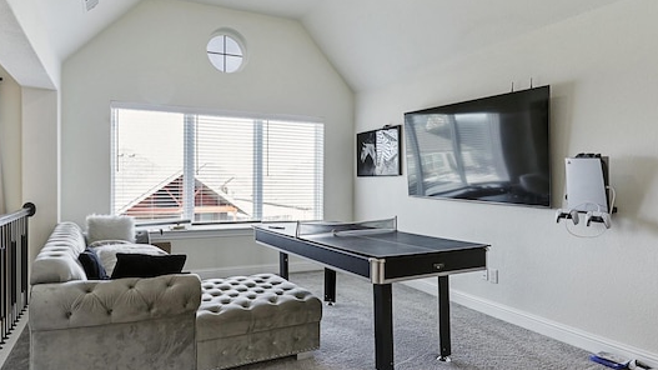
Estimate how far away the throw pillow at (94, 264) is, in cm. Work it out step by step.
Edges: (85, 249), (102, 280)
True size ≈ 21.5 cm
Size in the image = √((102 - 85)² + (280 - 249)²) = 35 px
Focal length ≈ 430 px
Distance = focal length × true size / size in the image = 430 × 21.5 / 35 = 264.1 cm
